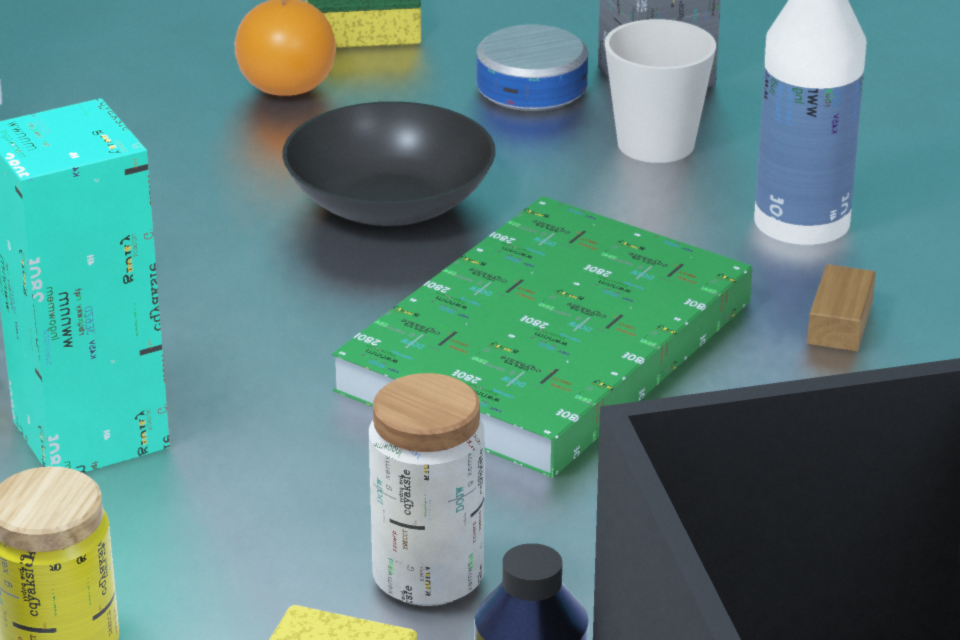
Input: What distance is there between the can at pixel (532,67) and the jar at pixel (427,489)?
Output: 0.61 m
Input: What distance is there between the cup at pixel (658,86) and the block at pixel (841,307)?
Output: 0.26 m
Input: What distance is there between point (835,341) and point (944,31)?
Output: 0.49 m
Input: What distance is there between point (627,102) and point (373,330)?
Output: 0.32 m
Input: What distance is there between point (647,418) and point (613,73)?
Output: 0.67 m
Input: Is the jar at pixel (427,489) nearer the camera than point (627,102), or is it the reverse?
Output: the jar at pixel (427,489)
